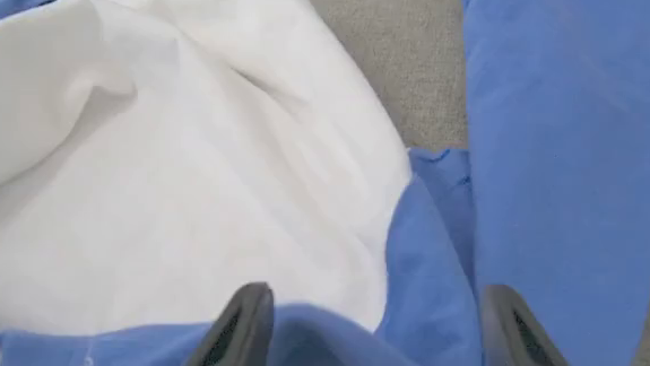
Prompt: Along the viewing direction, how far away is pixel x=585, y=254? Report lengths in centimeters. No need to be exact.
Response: about 16 centimeters

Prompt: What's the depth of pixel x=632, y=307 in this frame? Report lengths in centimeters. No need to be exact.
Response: about 15 centimeters

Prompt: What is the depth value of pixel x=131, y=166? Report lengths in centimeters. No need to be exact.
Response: about 23 centimeters

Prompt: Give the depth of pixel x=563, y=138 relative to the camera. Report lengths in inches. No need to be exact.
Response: about 7 inches

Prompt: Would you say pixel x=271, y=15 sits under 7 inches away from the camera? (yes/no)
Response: no

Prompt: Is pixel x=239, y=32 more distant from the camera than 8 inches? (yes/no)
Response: yes

